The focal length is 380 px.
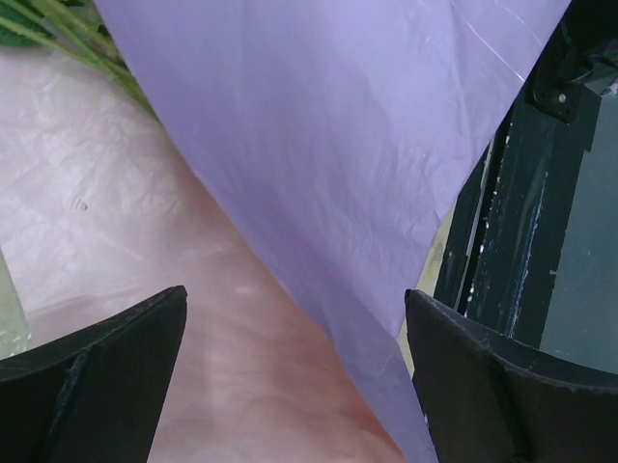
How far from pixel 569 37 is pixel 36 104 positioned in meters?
0.472

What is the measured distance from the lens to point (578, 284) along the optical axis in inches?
16.88

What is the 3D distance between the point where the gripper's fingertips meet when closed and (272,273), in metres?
0.137

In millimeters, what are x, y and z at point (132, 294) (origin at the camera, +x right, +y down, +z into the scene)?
(-120, 39, 245)

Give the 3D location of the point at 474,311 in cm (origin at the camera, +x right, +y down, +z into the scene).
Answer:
(15.5, 7.5, 36.5)

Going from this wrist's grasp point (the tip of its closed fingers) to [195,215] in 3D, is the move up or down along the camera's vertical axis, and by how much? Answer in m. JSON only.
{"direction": "up", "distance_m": 0.038}

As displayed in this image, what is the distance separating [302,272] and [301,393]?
9.6cm

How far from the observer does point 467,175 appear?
0.357 meters

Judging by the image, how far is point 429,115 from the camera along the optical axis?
335 mm

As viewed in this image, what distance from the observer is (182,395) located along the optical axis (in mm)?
259

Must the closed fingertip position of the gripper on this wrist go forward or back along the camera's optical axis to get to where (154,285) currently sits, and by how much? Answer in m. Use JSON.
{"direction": "forward", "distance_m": 0.102}

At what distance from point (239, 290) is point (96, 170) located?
0.123m

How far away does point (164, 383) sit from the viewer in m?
0.125

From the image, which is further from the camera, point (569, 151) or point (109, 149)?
point (569, 151)

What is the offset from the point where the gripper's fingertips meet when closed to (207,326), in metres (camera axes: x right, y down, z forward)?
(-0.068, 0.040, 0.117)

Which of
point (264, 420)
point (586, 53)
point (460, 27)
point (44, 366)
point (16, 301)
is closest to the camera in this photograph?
point (44, 366)

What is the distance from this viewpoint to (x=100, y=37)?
206mm

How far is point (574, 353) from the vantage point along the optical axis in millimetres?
431

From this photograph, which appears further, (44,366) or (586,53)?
(586,53)

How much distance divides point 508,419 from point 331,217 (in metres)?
0.236

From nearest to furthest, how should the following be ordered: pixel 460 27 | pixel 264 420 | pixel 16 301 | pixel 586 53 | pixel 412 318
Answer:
pixel 412 318 → pixel 16 301 → pixel 264 420 → pixel 460 27 → pixel 586 53

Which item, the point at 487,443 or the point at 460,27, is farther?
the point at 460,27

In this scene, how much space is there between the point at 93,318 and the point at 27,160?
103 millimetres

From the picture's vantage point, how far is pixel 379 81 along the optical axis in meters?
0.315

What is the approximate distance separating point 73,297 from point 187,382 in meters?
0.093

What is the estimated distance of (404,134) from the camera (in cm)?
32.6

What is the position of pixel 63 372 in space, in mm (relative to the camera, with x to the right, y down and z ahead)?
(-50, 28, 74)
